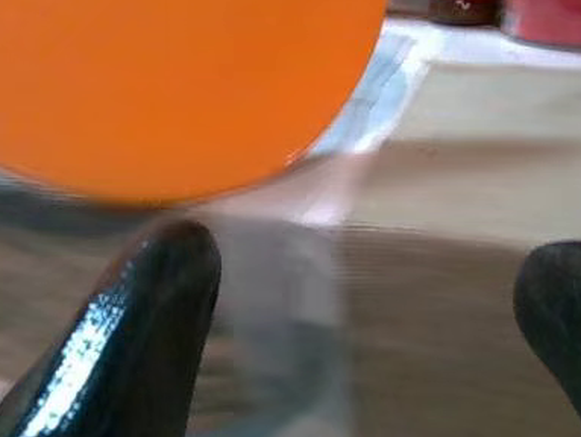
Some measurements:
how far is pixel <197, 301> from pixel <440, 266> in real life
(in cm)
Roughly 8.5cm
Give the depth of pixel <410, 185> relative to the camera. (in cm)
Roughly 19.0cm
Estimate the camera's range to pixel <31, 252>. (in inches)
Roughly 7.4in
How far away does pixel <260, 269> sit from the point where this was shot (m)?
Roughly 0.173m
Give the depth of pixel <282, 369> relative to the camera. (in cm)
Roughly 18.5cm
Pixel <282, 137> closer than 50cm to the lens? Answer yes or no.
Yes
